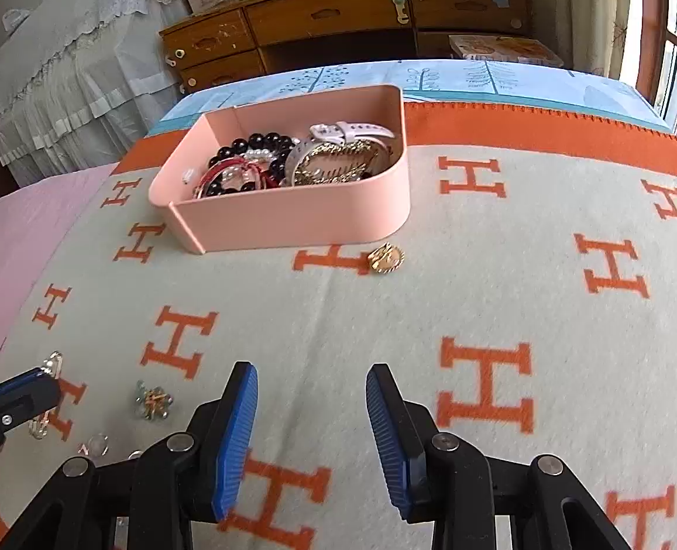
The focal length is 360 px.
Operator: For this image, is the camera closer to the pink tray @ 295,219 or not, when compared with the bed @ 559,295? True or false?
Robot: false
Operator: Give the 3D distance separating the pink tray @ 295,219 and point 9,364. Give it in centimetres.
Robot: 30.2 cm
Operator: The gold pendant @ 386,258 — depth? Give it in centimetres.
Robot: 20.0 cm
